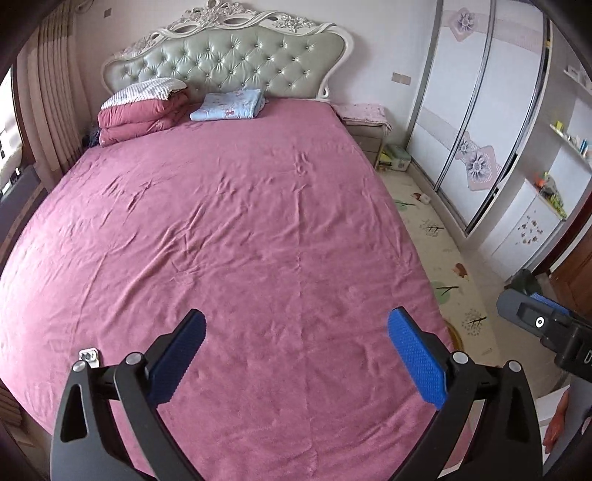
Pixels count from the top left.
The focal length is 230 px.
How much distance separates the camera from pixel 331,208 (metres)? Maybe 0.706 metres.
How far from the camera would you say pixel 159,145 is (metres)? 0.992 metres, roughly.
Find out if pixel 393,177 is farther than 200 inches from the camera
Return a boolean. False
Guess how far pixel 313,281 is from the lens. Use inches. Pixel 313,281 sits about 21.1 inches away.
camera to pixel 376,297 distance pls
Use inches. It's 20.4 inches away.
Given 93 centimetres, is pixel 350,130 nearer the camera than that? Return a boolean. False
